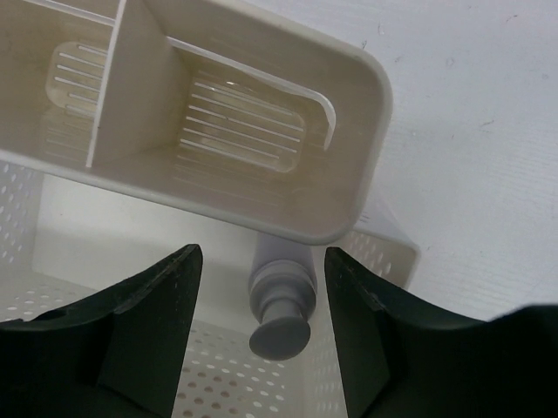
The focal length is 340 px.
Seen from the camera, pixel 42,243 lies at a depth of 22cm.
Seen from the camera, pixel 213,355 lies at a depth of 21cm.
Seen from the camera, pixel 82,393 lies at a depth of 6cm.
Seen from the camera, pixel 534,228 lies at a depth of 21cm.
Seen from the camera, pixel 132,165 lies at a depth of 9cm.
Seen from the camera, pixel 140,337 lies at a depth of 8cm.
